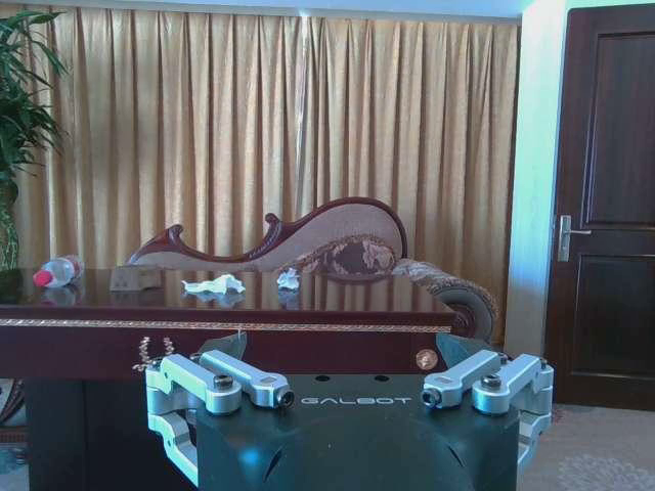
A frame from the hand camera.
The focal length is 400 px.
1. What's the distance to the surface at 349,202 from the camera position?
Close to 2.38 m.
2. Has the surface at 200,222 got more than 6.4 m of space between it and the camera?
no
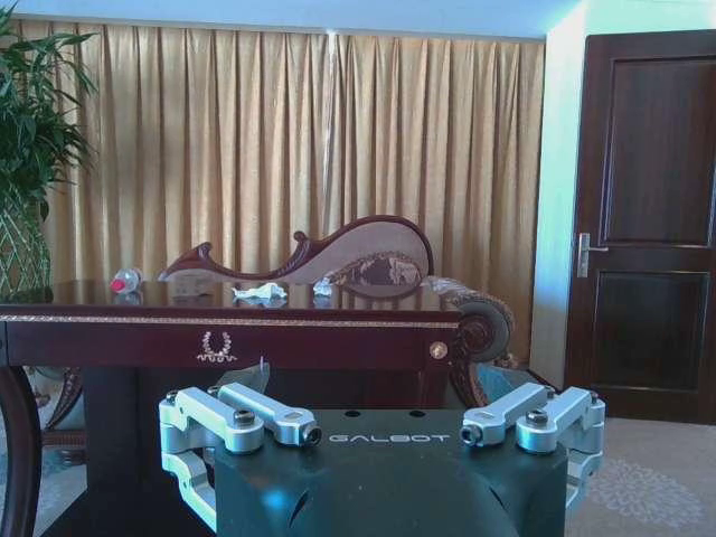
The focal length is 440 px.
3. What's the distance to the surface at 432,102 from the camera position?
Close to 3.14 m.
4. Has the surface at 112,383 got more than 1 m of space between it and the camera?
yes
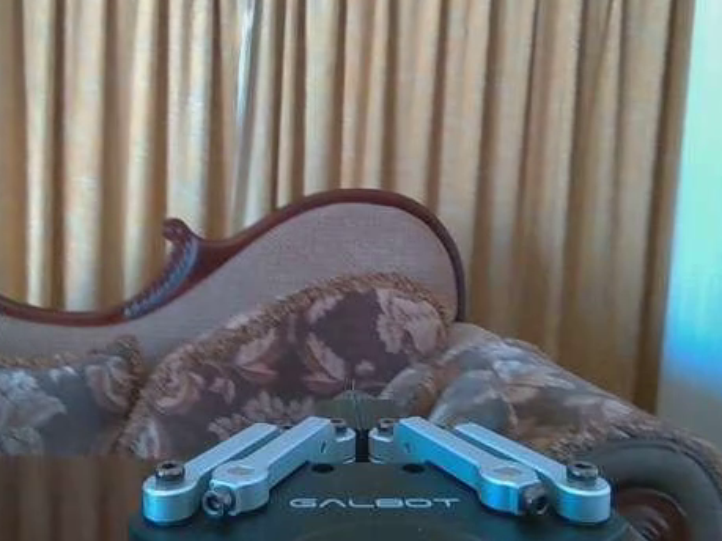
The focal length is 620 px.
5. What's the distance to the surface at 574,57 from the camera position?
Close to 2.29 m.
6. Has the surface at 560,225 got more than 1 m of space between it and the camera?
yes
